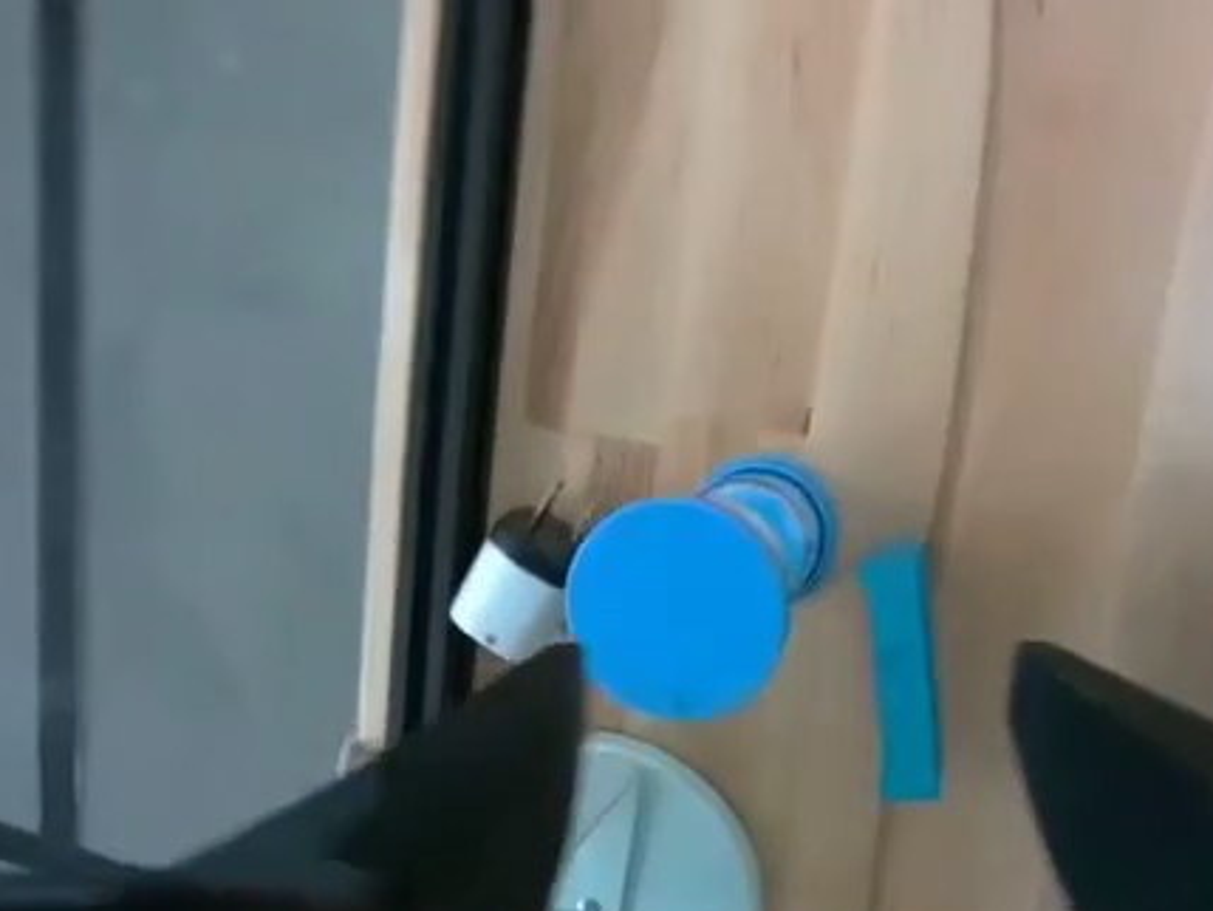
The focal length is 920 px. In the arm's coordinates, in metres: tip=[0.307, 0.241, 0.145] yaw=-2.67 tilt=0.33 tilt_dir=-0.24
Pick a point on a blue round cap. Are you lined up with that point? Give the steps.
Blue round cap: at (680, 609)
Spot straight below the gripper: (900, 513)
Error right in the image ≈ -0.034 m
Error up in the image ≈ -0.007 m
Image right, in the arm's axes = (cos(yaw), sin(yaw)) = (cos(-2.67), sin(-2.67)) = (-0.891, -0.454)
Image up, in the arm's axes = (-sin(yaw), cos(yaw)) = (0.454, -0.891)
Move = error right × image right + error up × image up = -0.034 × (-0.891, -0.454) + (-0.007) × (0.454, -0.891) = (0.027, 0.022) m
Goal = tip + move = (0.307, 0.241) + (0.027, 0.022) = (0.334, 0.263) m
Distance to move = √(0.027² + 0.022²) = 0.035 m
Lined up (within 0.02 m)? 0.035 ≥ 0.02, so no
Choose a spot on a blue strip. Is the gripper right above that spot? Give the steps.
Blue strip: at (897, 674)
Spot straight below the gripper: (900, 513)
Error right in the image ≈ 0.003 m
Error up in the image ≈ -0.038 m
Image right, in the arm's axes = (cos(yaw), sin(yaw)) = (cos(-2.67), sin(-2.67)) = (-0.891, -0.454)
Image up, in the arm's axes = (-sin(yaw), cos(yaw)) = (0.454, -0.891)
Move = error right × image right + error up × image up = 0.003 × (-0.891, -0.454) + (-0.038) × (0.454, -0.891) = (-0.020, 0.032) m
Goal = tip + move = (0.307, 0.241) + (-0.020, 0.032) = (0.287, 0.273) m
Distance to move = √((-0.020)² + 0.032²) = 0.038 m
Lined up (within 0.02 m)? 0.038 ≥ 0.02, so no
